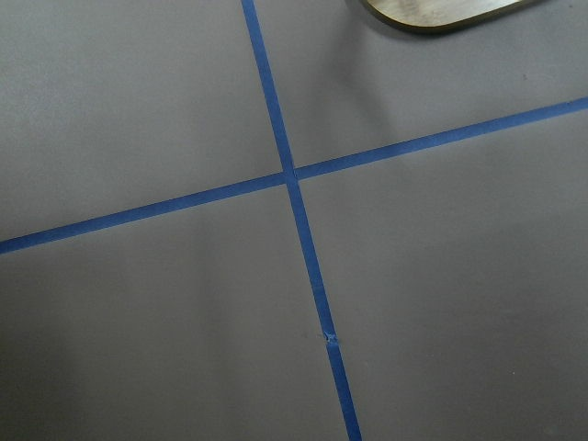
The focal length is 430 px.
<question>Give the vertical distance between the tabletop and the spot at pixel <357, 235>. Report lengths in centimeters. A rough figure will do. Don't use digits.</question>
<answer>zero centimetres</answer>
